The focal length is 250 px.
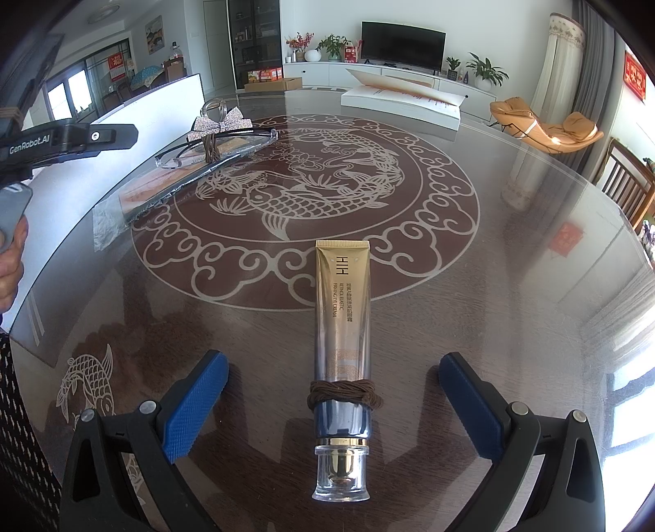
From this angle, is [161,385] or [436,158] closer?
[161,385]

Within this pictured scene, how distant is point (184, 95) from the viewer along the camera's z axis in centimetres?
27.9

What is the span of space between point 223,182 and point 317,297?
16.4cm

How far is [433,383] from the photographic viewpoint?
10.9 centimetres

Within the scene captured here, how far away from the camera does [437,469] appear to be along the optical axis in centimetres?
8.3

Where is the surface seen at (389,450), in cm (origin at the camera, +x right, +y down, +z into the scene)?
(2.5, 7.5, 9.1)

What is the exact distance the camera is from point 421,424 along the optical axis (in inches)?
3.84

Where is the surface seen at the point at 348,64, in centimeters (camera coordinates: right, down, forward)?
(18.3, -234.4, 196.9)

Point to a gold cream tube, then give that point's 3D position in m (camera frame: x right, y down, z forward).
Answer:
[342,327], at (0.005, 0.021, 0.113)

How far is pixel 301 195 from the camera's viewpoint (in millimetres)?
195

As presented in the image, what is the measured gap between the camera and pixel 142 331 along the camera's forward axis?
0.401 ft

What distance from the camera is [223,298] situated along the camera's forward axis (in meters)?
0.138

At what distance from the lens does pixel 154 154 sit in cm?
29.0

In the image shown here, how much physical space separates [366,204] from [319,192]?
0.131ft

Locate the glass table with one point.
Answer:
(512, 287)

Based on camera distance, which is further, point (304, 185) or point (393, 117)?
point (393, 117)

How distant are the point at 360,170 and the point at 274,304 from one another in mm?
155

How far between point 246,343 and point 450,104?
20.28 inches

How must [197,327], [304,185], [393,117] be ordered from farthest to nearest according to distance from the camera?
[393,117]
[304,185]
[197,327]
